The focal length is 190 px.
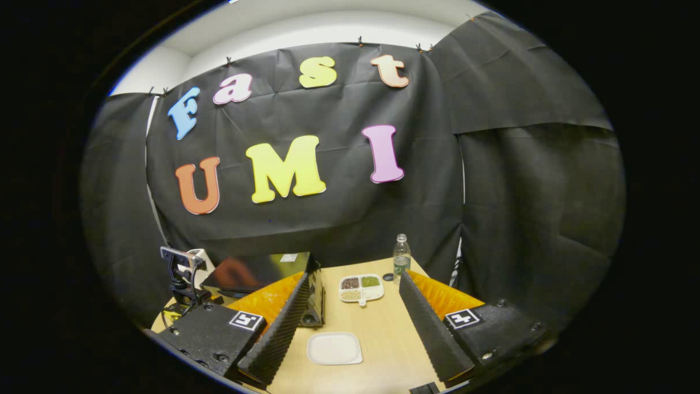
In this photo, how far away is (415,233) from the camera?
35.10 inches

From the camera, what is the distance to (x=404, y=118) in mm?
800

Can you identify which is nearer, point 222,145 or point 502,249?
point 502,249

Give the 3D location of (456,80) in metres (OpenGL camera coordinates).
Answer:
(0.563, 0.714, -0.648)

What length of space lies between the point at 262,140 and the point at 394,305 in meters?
0.942

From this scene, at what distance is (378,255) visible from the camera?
0.876 metres

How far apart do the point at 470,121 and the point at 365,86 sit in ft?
1.857

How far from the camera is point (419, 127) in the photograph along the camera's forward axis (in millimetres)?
830

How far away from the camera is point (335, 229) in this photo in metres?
0.826

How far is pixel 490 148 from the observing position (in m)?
0.609

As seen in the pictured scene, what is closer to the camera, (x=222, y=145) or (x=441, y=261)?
(x=222, y=145)

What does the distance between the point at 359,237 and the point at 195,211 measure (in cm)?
89.9

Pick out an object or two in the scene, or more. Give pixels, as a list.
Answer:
- plate (334, 348)

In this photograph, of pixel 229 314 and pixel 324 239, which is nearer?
pixel 229 314

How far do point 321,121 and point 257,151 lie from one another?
0.341 metres

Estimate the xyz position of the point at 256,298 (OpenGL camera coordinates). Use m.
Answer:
(-0.063, -0.077, -0.093)

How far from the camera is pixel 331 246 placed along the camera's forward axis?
836 mm

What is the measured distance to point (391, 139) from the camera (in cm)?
81.7
